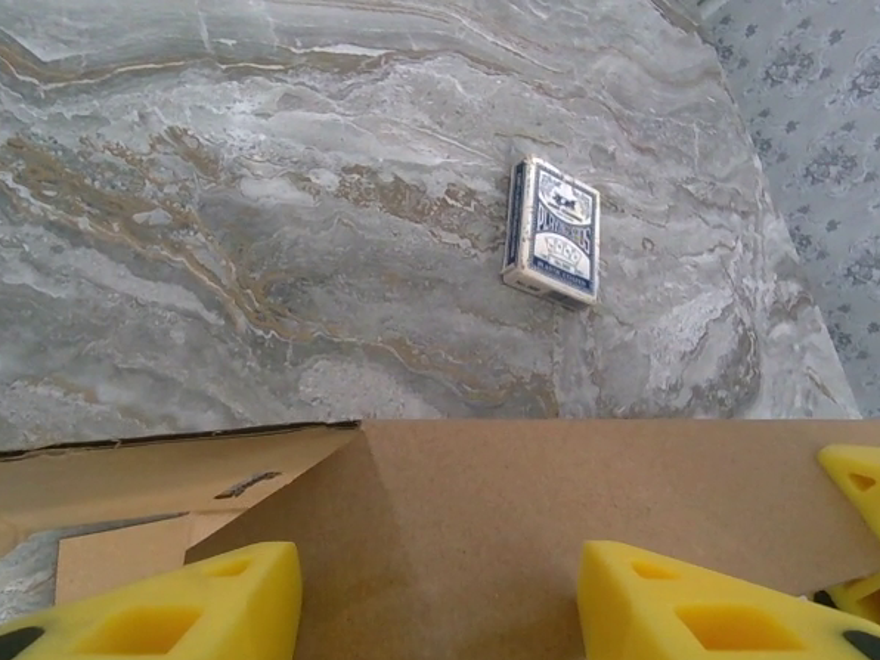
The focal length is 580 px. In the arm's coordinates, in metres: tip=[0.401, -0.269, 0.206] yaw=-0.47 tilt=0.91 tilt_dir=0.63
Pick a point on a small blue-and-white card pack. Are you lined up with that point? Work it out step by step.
Small blue-and-white card pack: at (552, 232)
Going straight down, the gripper lands at: (439, 573)
Gap right in the picture ≈ 0.179 m
Gap up in the picture ≈ 0.202 m
Picture right, in the arm's axes = (cos(yaw), sin(yaw)) = (cos(-0.47), sin(-0.47)) = (0.892, -0.453)
Picture up, in the arm's axes = (-sin(yaw), cos(yaw)) = (0.453, 0.892)
Move = gap right × picture right + gap up × picture up = 0.179 × (0.892, -0.453) + 0.202 × (0.453, 0.892) = (0.251, 0.099) m
Target = tip + move = (0.401, -0.269) + (0.251, 0.099) = (0.652, -0.170) m
Length of the move = √(0.251² + 0.099²) = 0.270 m
Lined up (within 0.02 m)? 0.270 ≥ 0.02, so no
